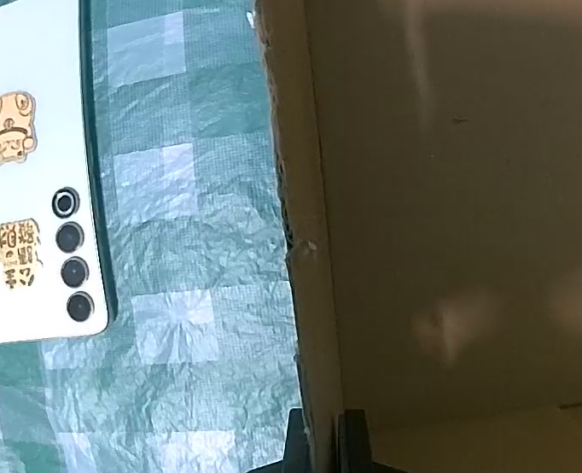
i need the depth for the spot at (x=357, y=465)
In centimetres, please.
around 9.5 cm
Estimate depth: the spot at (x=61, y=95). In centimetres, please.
around 20.9 cm
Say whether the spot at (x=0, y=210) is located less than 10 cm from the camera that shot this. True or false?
false
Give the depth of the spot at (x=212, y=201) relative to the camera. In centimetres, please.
around 20.9 cm
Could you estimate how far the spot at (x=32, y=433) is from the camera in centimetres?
around 22.0 cm
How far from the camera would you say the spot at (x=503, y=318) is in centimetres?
around 19.8 cm
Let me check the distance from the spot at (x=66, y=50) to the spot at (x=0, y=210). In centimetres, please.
around 7.7 cm
